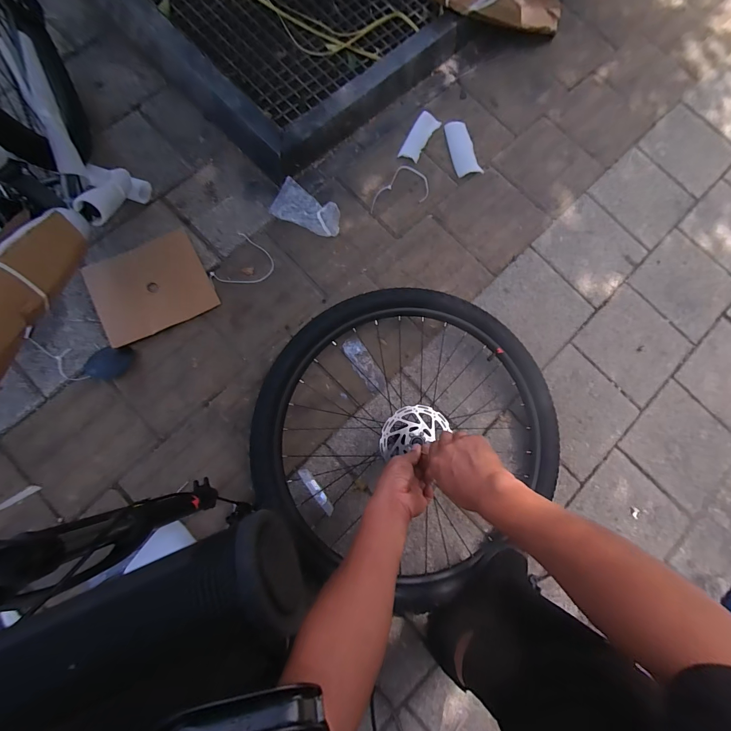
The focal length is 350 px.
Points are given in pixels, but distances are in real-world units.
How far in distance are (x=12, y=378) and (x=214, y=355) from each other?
1.232ft

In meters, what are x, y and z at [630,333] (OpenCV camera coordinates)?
(0.703, -0.084, 0.928)

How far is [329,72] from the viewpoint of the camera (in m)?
1.035

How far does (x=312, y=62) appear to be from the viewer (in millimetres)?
1034

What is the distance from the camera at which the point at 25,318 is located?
445mm

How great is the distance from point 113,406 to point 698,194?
1669 mm

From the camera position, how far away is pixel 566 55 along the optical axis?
3.539ft

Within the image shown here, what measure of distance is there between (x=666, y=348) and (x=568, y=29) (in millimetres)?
1015

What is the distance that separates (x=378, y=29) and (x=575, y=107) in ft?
2.170

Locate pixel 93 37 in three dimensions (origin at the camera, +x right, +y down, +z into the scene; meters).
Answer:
(-0.737, -0.890, 0.951)

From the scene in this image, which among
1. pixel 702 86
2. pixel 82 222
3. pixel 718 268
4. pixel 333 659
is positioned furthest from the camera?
pixel 702 86

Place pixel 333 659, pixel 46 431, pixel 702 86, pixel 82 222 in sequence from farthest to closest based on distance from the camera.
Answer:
pixel 702 86 → pixel 46 431 → pixel 82 222 → pixel 333 659

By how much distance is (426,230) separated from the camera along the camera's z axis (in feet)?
3.047

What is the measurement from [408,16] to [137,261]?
114.4 centimetres

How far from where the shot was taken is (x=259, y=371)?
32.74 inches

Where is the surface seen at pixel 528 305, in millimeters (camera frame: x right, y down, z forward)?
(425, -157, 916)

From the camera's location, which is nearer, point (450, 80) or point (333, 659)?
point (333, 659)

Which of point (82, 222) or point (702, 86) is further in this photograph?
point (702, 86)

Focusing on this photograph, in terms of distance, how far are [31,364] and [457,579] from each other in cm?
102.9

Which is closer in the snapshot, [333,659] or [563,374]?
[333,659]

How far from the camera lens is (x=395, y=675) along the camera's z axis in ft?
2.373

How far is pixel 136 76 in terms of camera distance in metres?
0.956

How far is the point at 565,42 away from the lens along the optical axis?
3.533 ft
